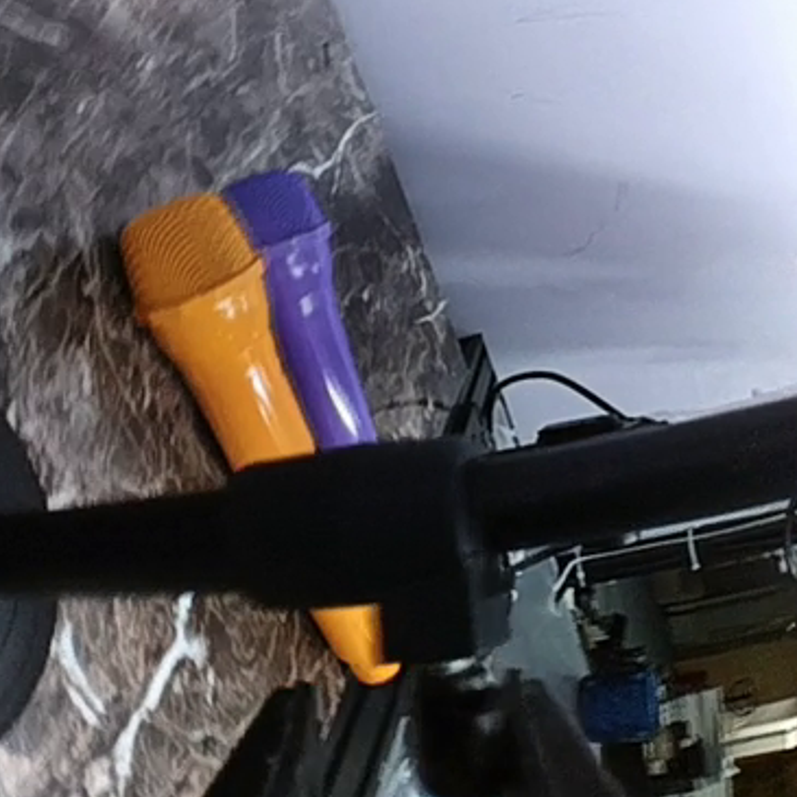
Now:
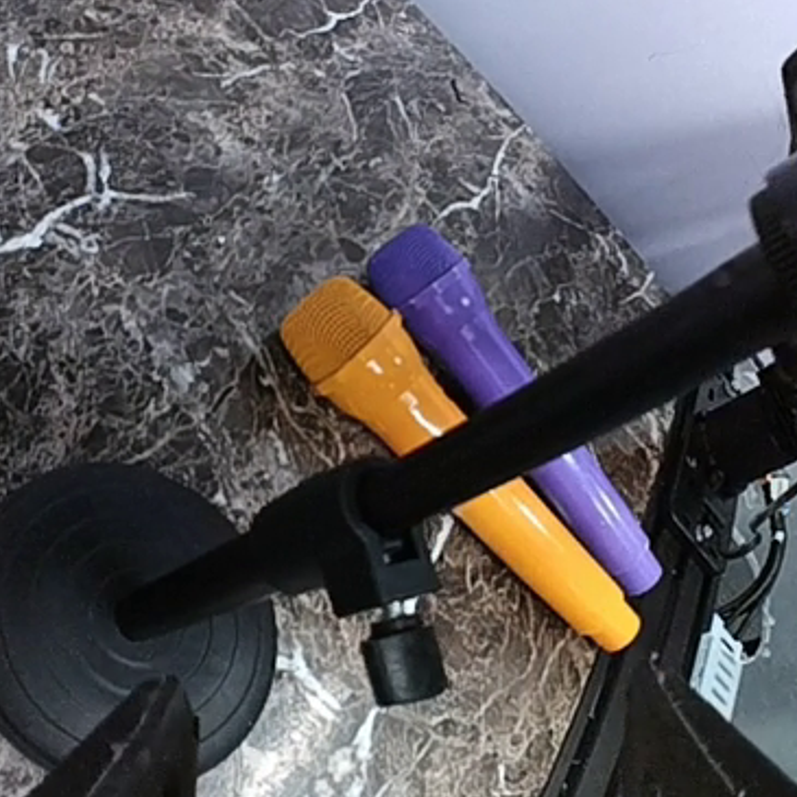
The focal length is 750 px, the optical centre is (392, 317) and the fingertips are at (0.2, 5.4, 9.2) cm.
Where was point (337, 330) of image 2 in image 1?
[198, 255]
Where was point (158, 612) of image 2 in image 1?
out of view
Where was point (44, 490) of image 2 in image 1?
out of view
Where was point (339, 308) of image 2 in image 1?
[207, 230]
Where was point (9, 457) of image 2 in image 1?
out of view
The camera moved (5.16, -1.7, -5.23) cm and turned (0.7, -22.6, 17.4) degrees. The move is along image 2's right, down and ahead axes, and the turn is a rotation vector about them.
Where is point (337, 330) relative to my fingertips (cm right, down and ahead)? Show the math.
In image 1: (198, 255)
Lens distortion: small
With the camera's turn undone = (198, 255) rotated by (-0.7, 22.6, -17.4) degrees = (486, 281)
Shift in x = 486 - 337 = 149 px
Pixels from centre = 486 - 392 = 94 px
Depth = (focal length * move right - pixels from centre * move ahead) / shift = (750 * 5.16 - 94 * (-5.23)) / 149 = (3870 - (-491.62)) / 149 = 4361.62 / 149 = 29.3 cm
Right of the camera = (x - centre x) * depth / focal length = (337 - 392) * 29.3 / 750 = -2.1 cm
Down from the camera = (y - centre y) * depth / focal length = (330 - 317) * 29.3 / 750 = 0.5 cm
From the fingertips = (right, down, depth) - fingertips = (-2.1, 0.5, 29.3) - (0.2, 5.4, 9.2) = (-2.3, -4.9, 20.1) cm
Between the fingers? no
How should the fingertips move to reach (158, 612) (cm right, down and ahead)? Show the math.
In image 1: out of view, so can't triangulate
Estimated depth ~ 19.1 cm
Right of the camera ~ -6.5 cm
Down from the camera ~ 8.2 cm
From the fingertips = (right, down, depth) - fingertips = (-6.5, 8.2, 19.1) - (0.2, 5.4, 9.2) = (-6.7, 2.8, 9.9) cm
Between the fingers? no
